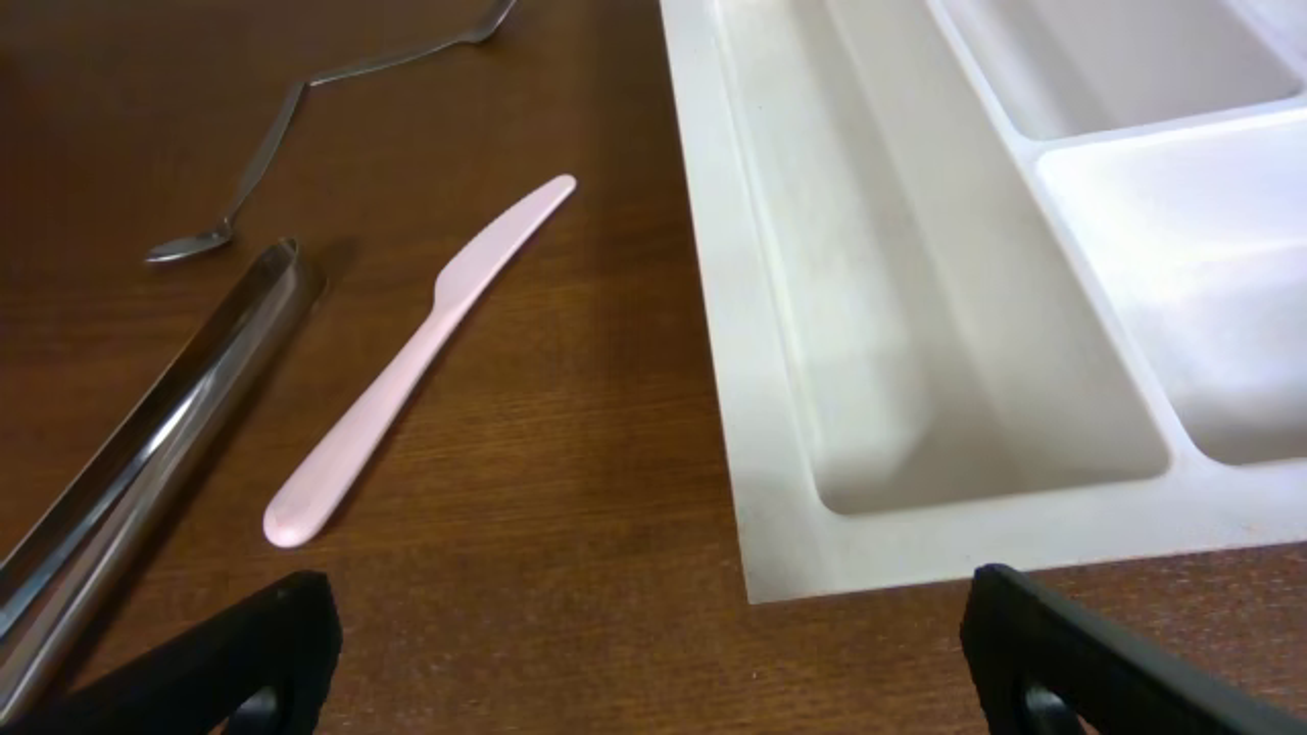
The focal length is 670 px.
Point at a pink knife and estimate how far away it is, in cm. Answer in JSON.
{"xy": [315, 488], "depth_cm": 21.8}
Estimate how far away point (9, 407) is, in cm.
26.7
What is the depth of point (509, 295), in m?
0.254
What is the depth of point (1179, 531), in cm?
13.7
